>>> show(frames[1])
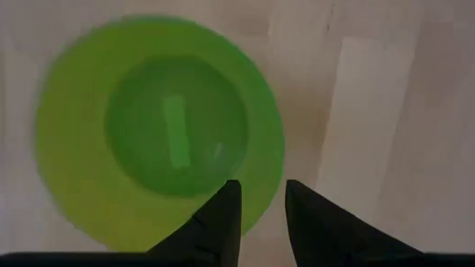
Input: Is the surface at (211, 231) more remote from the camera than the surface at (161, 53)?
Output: No.
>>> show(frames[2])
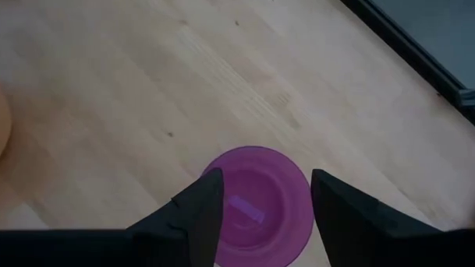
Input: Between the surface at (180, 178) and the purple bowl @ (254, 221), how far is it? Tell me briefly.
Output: I get 3.6 in.
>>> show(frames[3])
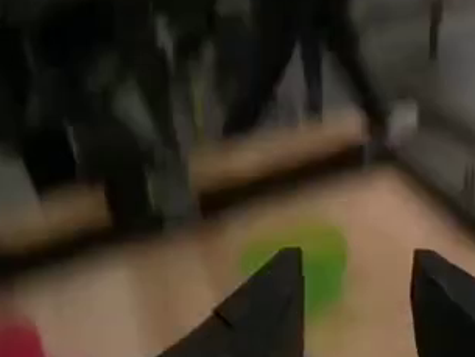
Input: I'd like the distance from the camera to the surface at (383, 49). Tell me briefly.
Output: The camera is 108.5 in from the surface at (383, 49).
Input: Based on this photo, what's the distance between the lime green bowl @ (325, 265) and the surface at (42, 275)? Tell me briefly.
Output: Just about 13.5 in.
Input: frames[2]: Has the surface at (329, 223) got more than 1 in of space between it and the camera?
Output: Yes.
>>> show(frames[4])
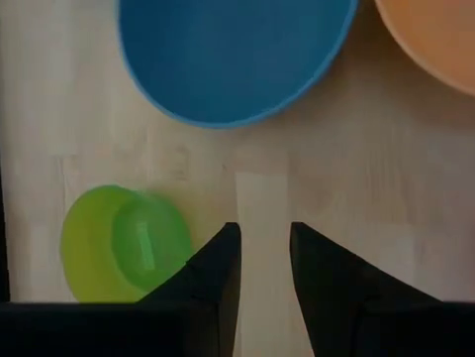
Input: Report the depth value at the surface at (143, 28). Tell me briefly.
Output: Estimated at 8.4 in.
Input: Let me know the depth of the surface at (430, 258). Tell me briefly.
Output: 8.2 in, roughly.
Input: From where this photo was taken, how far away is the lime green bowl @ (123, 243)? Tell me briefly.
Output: Roughly 11.8 in from the viewpoint.
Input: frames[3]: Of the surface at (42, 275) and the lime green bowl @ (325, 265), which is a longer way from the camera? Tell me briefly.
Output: The surface at (42, 275) is the farther one.
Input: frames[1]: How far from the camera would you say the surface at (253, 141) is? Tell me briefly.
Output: Around 7.0 in.
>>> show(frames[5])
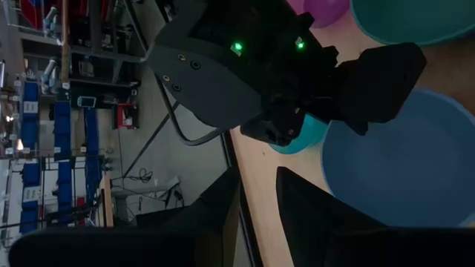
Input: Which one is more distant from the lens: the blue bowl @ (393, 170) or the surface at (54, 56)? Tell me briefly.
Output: Looks like the surface at (54, 56).
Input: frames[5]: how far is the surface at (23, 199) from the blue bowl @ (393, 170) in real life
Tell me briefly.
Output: approx 196.8 in
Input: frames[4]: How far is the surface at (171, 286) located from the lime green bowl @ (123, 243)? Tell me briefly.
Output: They're about 10.1 in apart.
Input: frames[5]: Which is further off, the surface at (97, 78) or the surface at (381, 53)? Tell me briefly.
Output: The surface at (97, 78), it's more distant.
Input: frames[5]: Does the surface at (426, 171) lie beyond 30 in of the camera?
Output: No.
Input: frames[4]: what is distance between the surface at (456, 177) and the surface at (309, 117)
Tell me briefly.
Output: It's about 4.0 in.
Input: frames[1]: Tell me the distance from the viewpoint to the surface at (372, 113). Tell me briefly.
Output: 6.8 in.
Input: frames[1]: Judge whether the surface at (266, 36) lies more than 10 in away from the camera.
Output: No.
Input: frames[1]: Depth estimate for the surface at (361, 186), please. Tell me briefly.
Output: Around 7.2 in.
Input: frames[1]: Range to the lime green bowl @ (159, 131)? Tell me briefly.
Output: Maybe 6.9 in.
